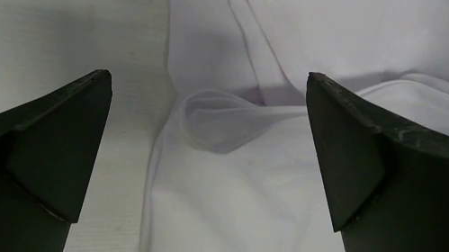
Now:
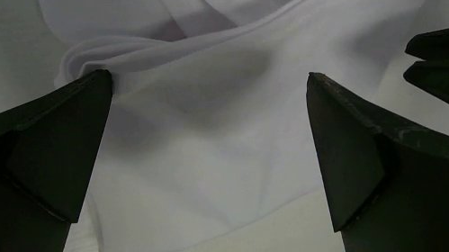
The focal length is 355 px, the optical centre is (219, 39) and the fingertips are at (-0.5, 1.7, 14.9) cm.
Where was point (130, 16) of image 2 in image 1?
[228, 77]
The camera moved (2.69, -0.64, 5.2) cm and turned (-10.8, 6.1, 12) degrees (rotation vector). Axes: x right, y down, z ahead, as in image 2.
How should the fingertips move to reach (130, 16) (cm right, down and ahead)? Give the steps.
Match in image 1: (228, 77)
Lens distortion: small
Corrected for the turn = (228, 77) rotated by (10.8, -6.1, -12) degrees = (191, 12)
Disparity in x = 191 − 130 = 61 px
Pixels from centre = 191 − 219 = -28 px
Depth = (focal length × move right − pixels from centre × move ahead) / disparity = (355 × 2.69 − (-28) × 5.2) / 61 = (954.95 − (-145.6)) / 61 = 1100.55 / 61 = 18.0 cm
Right of the camera = (x − centre x) × depth / focal length = (130 − 219) × 18.0 / 355 = -4.5 cm
Down from the camera = (y − centre y) × depth / focal length = (16 − 39) × 18.0 / 355 = -1.2 cm
Offset = (right, down, depth) − fingertips = (-4.5, -1.2, 18.0) − (-0.5, 1.7, 14.9) = (-4.0, -2.9, 3.1) cm
Between the fingers? no
